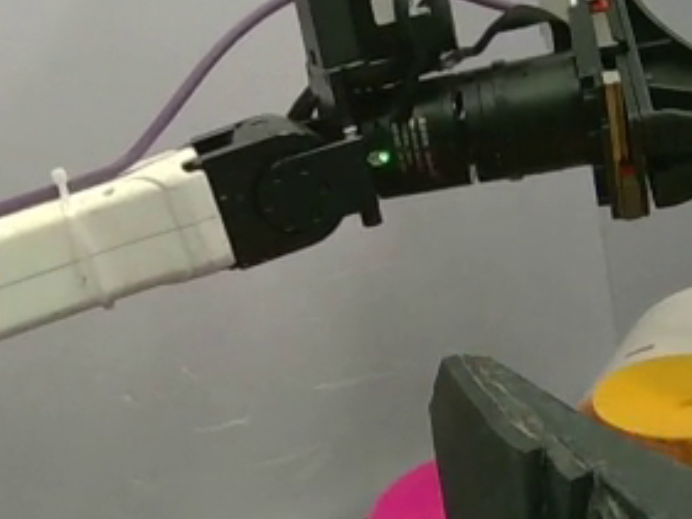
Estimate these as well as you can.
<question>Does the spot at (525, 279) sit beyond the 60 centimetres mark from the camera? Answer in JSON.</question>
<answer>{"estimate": true}</answer>
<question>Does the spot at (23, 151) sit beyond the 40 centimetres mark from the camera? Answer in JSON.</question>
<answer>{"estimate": true}</answer>
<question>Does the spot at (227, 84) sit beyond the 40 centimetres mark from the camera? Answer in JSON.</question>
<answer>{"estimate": true}</answer>
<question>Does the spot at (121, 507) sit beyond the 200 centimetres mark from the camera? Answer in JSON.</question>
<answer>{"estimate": false}</answer>
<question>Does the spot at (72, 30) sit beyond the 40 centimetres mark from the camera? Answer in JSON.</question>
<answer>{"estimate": true}</answer>
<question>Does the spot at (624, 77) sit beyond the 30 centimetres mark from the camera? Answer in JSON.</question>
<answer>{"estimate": true}</answer>
